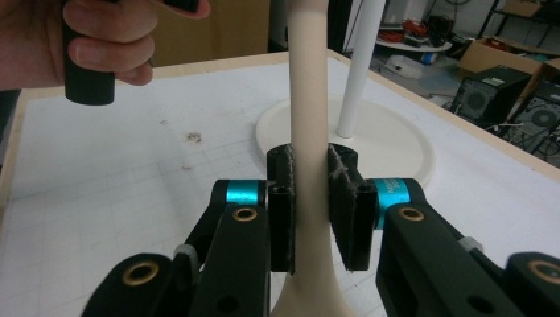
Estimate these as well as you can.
Q: How far is the surface at <558, 206> from where the picture was taken, in cm? A rough figure will do. Write numbers in words.
A: Twenty-nine centimetres
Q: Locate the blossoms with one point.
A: Not found
